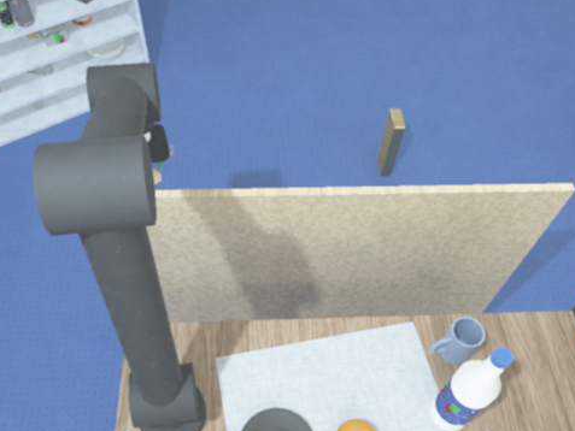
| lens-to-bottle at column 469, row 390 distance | 96 cm |
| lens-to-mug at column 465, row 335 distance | 120 cm |
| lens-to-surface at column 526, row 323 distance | 126 cm |
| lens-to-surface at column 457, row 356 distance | 116 cm |
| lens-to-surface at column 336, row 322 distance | 124 cm |
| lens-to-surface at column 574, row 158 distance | 256 cm |
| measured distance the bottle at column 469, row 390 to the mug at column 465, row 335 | 26 cm |
